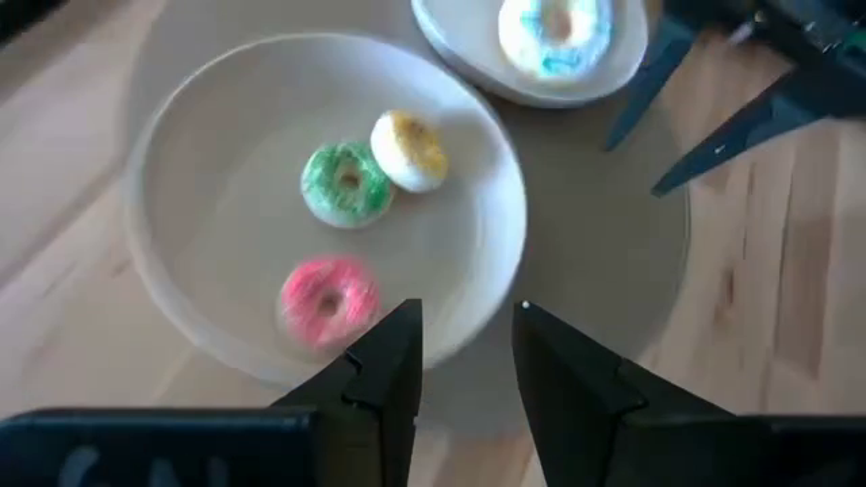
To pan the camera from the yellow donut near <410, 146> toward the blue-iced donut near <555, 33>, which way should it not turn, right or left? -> left
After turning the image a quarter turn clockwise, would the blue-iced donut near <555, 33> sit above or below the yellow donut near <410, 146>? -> below
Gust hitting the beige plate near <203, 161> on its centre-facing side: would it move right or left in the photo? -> left
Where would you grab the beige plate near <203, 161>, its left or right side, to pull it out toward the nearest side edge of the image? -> left
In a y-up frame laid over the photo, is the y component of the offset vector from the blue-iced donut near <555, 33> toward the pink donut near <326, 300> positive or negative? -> negative
